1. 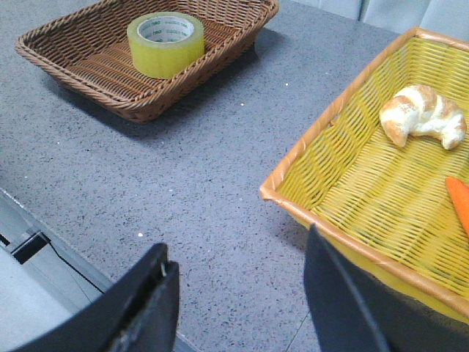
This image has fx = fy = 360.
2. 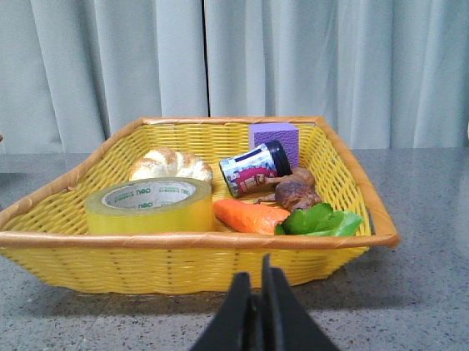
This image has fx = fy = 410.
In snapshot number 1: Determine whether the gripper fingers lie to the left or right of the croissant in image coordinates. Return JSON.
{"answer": "left"}
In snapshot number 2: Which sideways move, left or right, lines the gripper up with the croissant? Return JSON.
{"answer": "left"}
